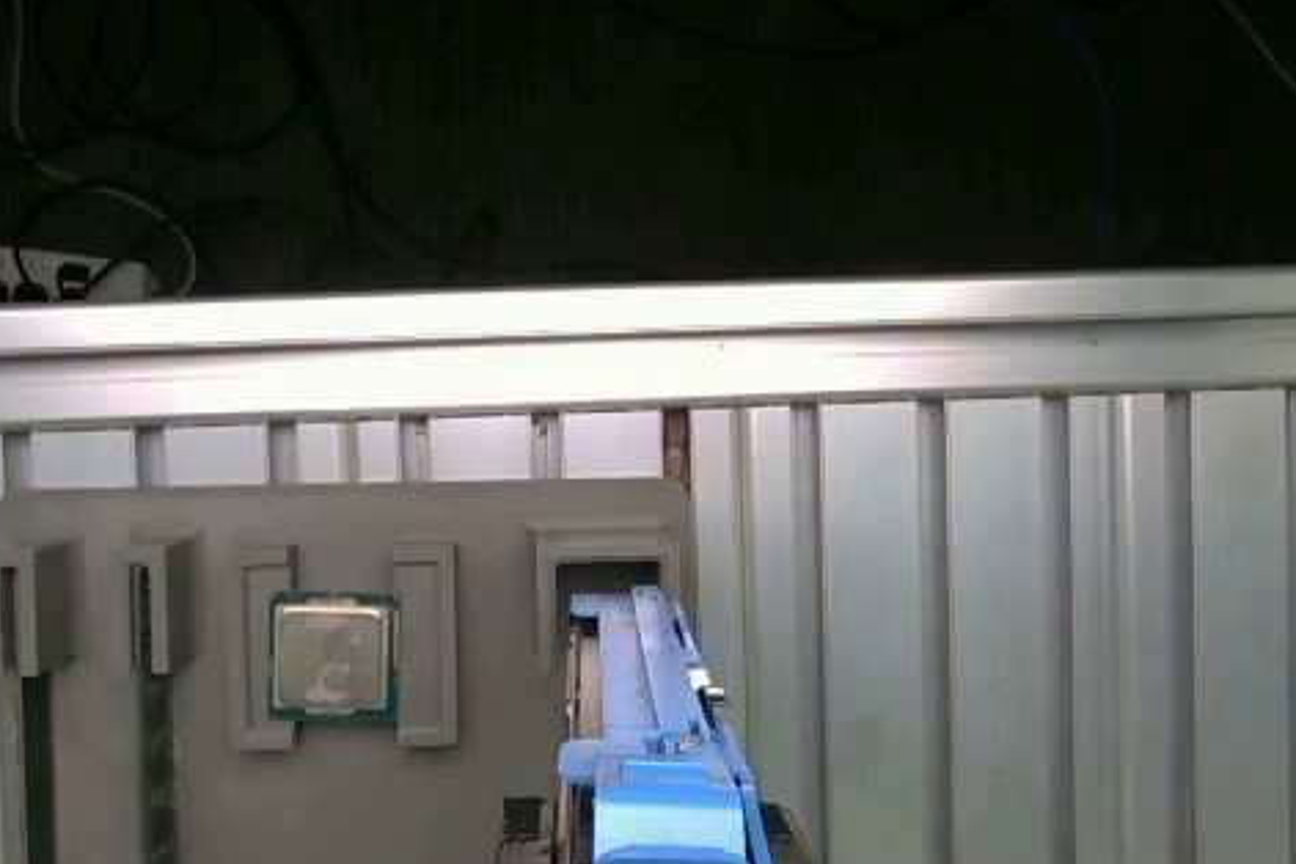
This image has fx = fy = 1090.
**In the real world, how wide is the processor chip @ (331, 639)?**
3 centimetres, roughly.

